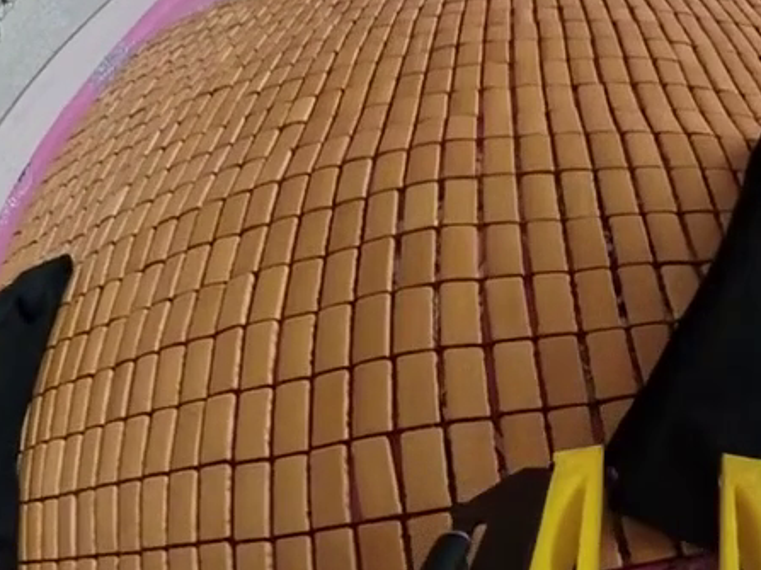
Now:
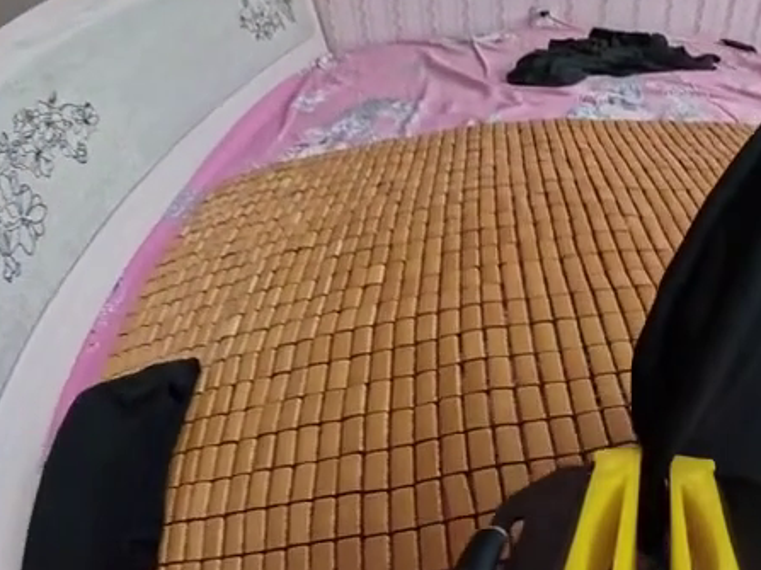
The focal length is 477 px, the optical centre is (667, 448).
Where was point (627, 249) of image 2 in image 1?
[674, 82]
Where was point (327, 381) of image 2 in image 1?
[206, 272]
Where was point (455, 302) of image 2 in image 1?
[404, 140]
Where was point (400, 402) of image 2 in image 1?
[299, 302]
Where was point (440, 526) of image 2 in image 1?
[345, 530]
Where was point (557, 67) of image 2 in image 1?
out of view
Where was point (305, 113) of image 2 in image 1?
out of view
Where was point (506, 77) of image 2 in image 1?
out of view
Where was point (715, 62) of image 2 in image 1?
out of view
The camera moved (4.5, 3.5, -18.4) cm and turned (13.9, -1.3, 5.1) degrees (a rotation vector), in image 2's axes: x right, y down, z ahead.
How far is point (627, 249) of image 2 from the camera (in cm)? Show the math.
Match in image 1: (674, 82)
Lens distortion: too large to triangulate
Estimated depth ≈ 60.4 cm
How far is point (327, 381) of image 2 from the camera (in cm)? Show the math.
Match in image 1: (206, 272)
Lens distortion: too large to triangulate
Estimated depth ≈ 42.9 cm
